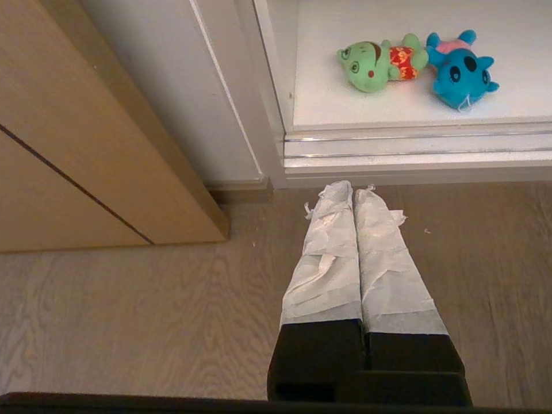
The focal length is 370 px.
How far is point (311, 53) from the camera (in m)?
0.92
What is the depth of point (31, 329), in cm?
76.5
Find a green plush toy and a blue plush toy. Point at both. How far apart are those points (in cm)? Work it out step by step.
Green plush toy: at (371, 68), depth ≈ 77.3 cm
Blue plush toy: at (463, 84), depth ≈ 74.5 cm
Offset in the image plane ≈ 18.6 cm
Depth offset = 77.3 - 74.5 = 2.8 cm
Total distance = √(offset in the image plane² + depth offset²) = √(18.6² + 2.8²) = 18.8 cm
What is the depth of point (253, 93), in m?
0.58
